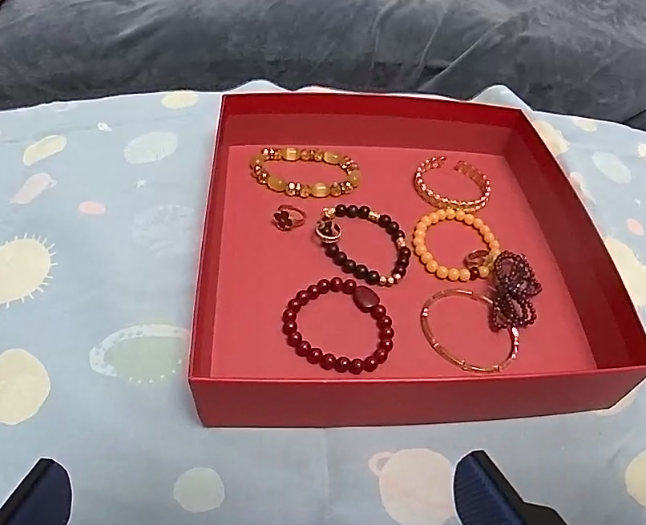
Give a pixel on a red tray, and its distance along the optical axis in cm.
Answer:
(206, 277), 25.2 cm

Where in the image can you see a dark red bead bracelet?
[338,325]

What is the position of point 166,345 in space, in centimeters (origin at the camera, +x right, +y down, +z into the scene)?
(-8.6, 4.5, 26.0)

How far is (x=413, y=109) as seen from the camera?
37.3 cm

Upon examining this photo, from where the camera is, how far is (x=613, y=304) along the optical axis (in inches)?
10.31

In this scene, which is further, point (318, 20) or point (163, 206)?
point (318, 20)

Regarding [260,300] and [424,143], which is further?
[424,143]

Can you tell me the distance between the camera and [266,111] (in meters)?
0.36

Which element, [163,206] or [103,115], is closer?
[163,206]

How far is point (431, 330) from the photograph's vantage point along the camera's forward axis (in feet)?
0.92

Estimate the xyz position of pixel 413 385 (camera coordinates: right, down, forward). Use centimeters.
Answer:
(4.0, 5.2, 20.6)

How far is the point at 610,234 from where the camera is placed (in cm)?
35.5

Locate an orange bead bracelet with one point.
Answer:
(454, 247)

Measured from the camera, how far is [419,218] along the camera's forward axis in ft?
1.13

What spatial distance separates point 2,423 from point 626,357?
1.160ft

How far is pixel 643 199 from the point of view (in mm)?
404

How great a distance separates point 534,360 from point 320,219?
0.17 m

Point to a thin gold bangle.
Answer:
[468,331]

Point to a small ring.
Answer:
(286, 217)

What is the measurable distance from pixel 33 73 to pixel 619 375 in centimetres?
97.3

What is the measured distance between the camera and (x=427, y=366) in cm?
26.5

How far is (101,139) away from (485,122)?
32.3 cm
